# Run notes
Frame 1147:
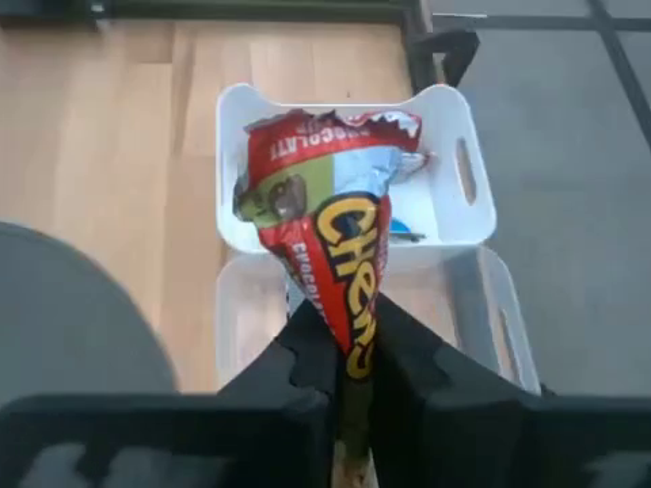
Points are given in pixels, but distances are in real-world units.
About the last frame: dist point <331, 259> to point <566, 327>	1.4 m.
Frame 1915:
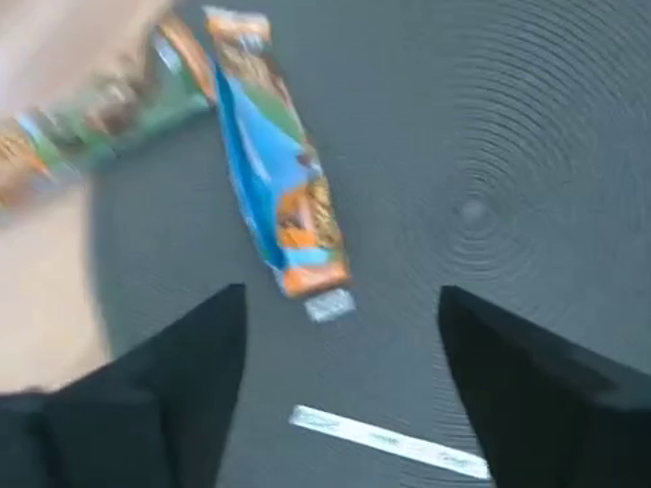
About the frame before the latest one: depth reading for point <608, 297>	1.4 m.
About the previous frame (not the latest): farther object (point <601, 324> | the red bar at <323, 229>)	Point <601, 324>.
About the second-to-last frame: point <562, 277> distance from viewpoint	1.4 m.
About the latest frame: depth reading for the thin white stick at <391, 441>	0.2 m.
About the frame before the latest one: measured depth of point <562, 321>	1.3 m.
